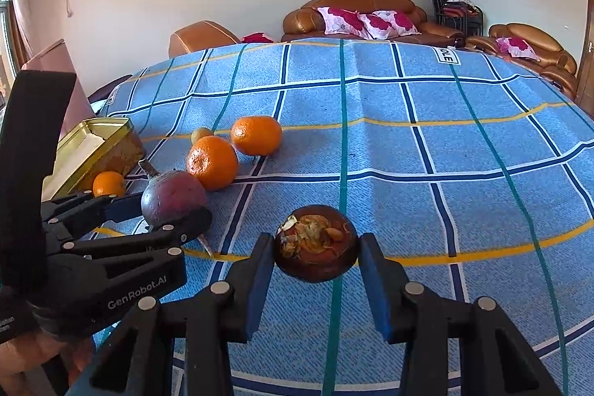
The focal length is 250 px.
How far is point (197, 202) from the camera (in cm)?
16.2
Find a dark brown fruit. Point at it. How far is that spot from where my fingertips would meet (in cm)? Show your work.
Where the fingertips would meet: pixel (316, 243), depth ~ 12.9 cm
Dark brown fruit: pixel (317, 249), depth ~ 10.4 cm
Forward = object depth - fingertip depth = 10.4 - 12.9 = -2.5 cm
Right of the fingertips ~ 0.0 cm
Down from the fingertips ~ -0.5 cm
Straight-line distance = sqrt(forward**2 + right**2 + down**2) = sqrt((-2.5)**2 + 0.0**2 + (-0.5)**2) = 2.5 cm
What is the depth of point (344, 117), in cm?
26.6
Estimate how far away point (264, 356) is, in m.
0.106
